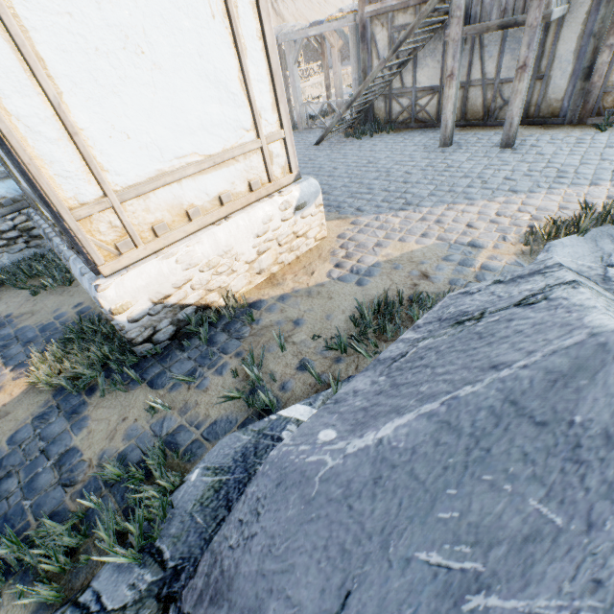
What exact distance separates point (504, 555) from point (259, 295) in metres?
3.63

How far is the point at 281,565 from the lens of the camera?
1374 millimetres

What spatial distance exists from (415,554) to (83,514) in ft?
8.53

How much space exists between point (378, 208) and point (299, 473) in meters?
5.23

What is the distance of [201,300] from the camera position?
3.95m

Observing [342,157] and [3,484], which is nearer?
[3,484]

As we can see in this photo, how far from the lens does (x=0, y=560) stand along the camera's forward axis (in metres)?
2.23

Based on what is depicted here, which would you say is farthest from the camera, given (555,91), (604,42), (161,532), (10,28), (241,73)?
(555,91)

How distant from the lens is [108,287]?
3.18 m

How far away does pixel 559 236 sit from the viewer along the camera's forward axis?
12.6 feet

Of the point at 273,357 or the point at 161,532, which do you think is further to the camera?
the point at 273,357

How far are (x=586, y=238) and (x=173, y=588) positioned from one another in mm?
4872

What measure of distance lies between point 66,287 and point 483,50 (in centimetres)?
1080

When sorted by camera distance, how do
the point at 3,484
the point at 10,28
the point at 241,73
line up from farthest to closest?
the point at 241,73 → the point at 3,484 → the point at 10,28

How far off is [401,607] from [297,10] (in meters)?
89.1

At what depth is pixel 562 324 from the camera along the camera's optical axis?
1216 millimetres

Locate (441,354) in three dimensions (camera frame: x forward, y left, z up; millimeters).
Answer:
(1514, -665, -234)

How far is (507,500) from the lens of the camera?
1075 millimetres

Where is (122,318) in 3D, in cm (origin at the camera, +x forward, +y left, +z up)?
(333, 201, -13)

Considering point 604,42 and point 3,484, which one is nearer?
point 3,484

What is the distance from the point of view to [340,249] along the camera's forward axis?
15.9 feet

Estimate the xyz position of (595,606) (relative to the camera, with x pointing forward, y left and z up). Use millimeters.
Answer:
(930, -873, -908)

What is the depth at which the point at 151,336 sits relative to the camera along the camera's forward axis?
11.9 ft
